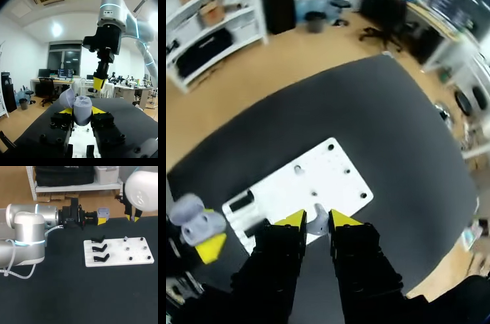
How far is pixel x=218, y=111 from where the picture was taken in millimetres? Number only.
1067
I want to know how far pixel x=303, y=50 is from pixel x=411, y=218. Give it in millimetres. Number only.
1728
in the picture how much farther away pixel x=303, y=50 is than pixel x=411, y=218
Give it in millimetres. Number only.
982
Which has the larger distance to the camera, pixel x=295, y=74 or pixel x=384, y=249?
pixel x=295, y=74
